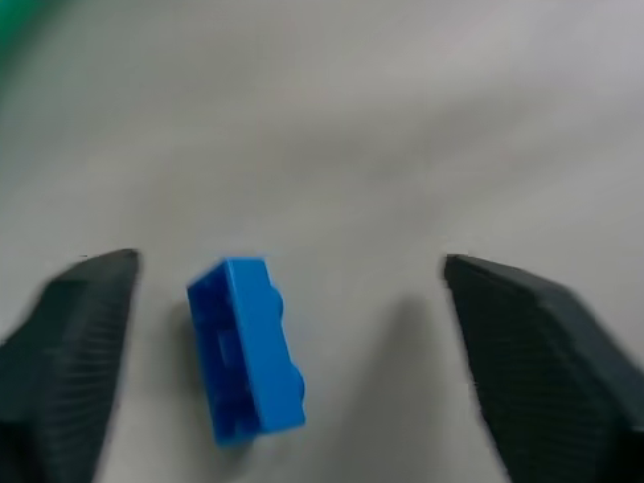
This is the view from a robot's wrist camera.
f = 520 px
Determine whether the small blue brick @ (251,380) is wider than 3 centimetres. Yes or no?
no
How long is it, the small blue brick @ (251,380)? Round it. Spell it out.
three centimetres
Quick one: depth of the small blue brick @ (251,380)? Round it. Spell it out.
nine centimetres
